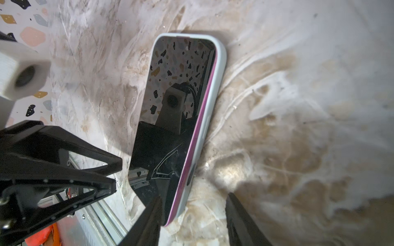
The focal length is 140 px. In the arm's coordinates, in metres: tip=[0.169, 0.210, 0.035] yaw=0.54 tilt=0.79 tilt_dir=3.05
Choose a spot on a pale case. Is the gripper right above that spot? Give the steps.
Pale case: at (220, 70)
Where the gripper would land: (209, 187)
Offset right in the image ~ 0.014 m
Offset up in the image ~ 0.084 m
Image right, in the arm's axes = (cos(yaw), sin(yaw)) = (cos(0.54), sin(0.54)) = (0.858, 0.514)
Image up, in the arm's axes = (-sin(yaw), cos(yaw)) = (-0.514, 0.858)
Move = offset right * image right + offset up * image up = 0.014 * (0.858, 0.514) + 0.084 * (-0.514, 0.858) = (-0.031, 0.079) m
Goal = tip + move = (0.169, 0.210) + (-0.031, 0.079) = (0.138, 0.289) m
Distance to move = sqrt((-0.031)**2 + 0.079**2) = 0.085 m
Lined up (within 0.02 m)? 0.085 >= 0.02, so no
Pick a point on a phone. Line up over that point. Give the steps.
Phone: at (170, 111)
Where the gripper would land: (209, 187)
Offset right in the image ~ -0.030 m
Offset up in the image ~ 0.059 m
Image right, in the arm's axes = (cos(yaw), sin(yaw)) = (cos(0.54), sin(0.54)) = (0.858, 0.514)
Image up, in the arm's axes = (-sin(yaw), cos(yaw)) = (-0.514, 0.858)
Move = offset right * image right + offset up * image up = -0.030 * (0.858, 0.514) + 0.059 * (-0.514, 0.858) = (-0.056, 0.035) m
Goal = tip + move = (0.169, 0.210) + (-0.056, 0.035) = (0.113, 0.245) m
Distance to move = sqrt((-0.056)**2 + 0.035**2) = 0.066 m
Lined up before moving (within 0.02 m)? 0.066 >= 0.02, so no
